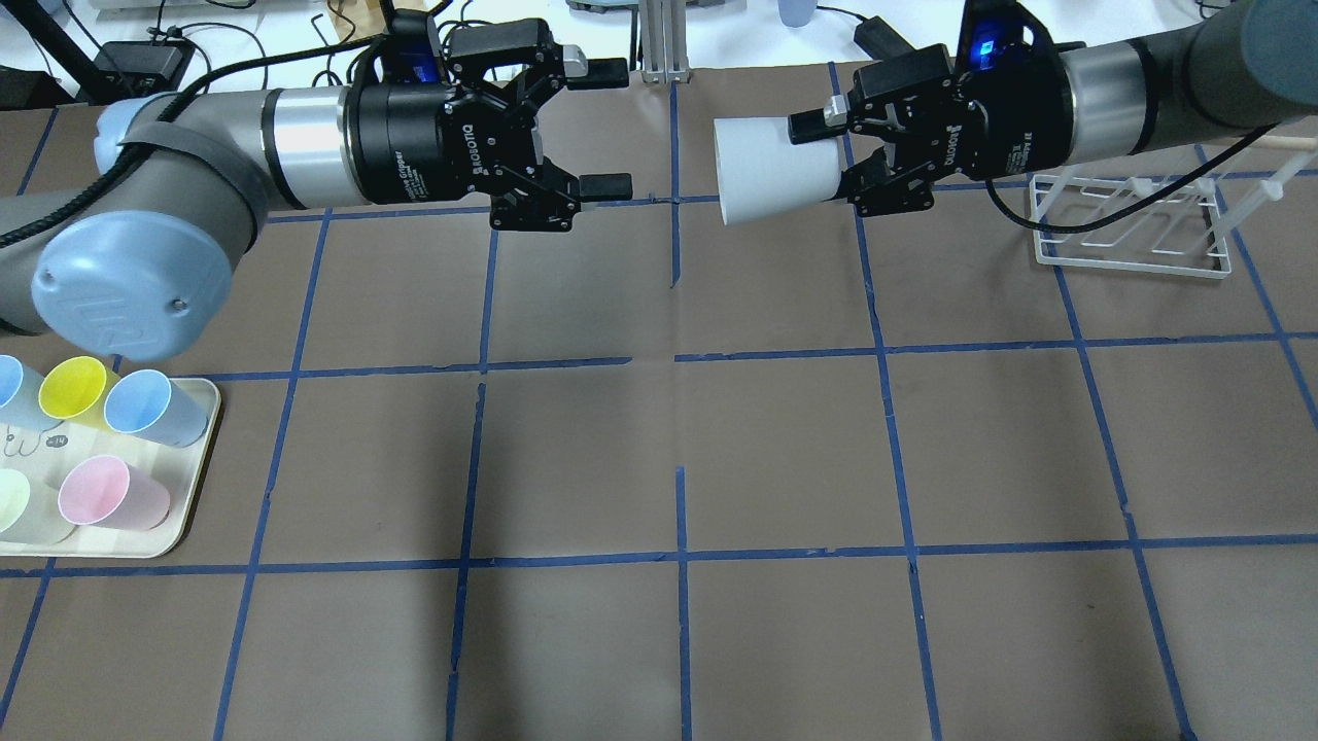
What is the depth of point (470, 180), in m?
0.486
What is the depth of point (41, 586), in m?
0.806
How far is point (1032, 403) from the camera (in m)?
0.835
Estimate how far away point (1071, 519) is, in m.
0.778
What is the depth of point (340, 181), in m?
0.448
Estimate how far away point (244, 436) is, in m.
0.872
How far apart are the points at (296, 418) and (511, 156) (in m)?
0.568
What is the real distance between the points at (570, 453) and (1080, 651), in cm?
57.2
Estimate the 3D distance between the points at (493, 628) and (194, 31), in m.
1.226
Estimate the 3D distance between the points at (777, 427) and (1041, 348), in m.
0.335
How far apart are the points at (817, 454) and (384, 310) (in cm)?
57.9
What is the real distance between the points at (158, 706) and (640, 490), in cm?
54.8
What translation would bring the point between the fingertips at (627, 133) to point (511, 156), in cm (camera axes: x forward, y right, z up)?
-0.5, -7.6, -1.7
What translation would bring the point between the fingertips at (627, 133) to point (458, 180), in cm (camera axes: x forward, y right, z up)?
-1.4, -10.8, -3.5
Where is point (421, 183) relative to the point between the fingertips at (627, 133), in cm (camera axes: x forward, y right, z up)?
-2.5, -12.9, -4.0
